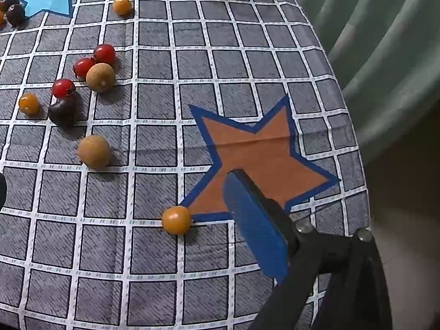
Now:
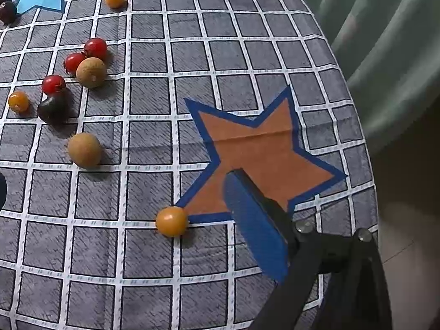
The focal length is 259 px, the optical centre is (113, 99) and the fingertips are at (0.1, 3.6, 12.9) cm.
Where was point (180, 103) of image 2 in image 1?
[184, 109]
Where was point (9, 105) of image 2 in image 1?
[18, 107]
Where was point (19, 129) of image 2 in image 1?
[29, 130]
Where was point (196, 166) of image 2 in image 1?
[199, 168]
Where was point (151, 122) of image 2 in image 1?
[157, 127]
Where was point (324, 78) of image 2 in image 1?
[320, 88]
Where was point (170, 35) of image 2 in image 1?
[175, 43]
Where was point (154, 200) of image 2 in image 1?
[159, 200]
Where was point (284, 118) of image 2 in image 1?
[282, 125]
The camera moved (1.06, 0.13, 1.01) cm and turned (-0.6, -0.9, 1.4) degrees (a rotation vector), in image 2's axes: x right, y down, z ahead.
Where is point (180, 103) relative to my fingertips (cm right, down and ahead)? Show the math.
In image 1: (184, 109)
Lens distortion: small
With the camera's turn undone = (184, 109) rotated by (0.6, 0.9, -1.4) degrees = (189, 105)
Parallax in x = 189 - 180 = 9 px, too small to triangulate
Estimated depth ≈ 21.2 cm
Right of the camera = (x - centre x) × depth / focal length = (180 - 113) × 21.2 / 259 = 5.5 cm
Down from the camera = (y - centre y) × depth / focal length = (103 - 99) × 21.2 / 259 = 0.3 cm
Offset = (right, down, depth) - fingertips = (5.5, 0.3, 21.2) - (0.1, 3.6, 12.9) = (5.4, -3.3, 8.3) cm
Between the fingers? no
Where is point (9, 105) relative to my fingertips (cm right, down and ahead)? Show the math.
In image 1: (18, 107)
Lens distortion: too large to triangulate
Estimated depth ≈ 22.4 cm
Right of the camera ≈ -9.6 cm
Down from the camera ≈ 0.6 cm
Offset = (right, down, depth) - fingertips = (-9.6, 0.6, 22.4) - (0.1, 3.6, 12.9) = (-9.7, -3.0, 9.5) cm
Between the fingers? no
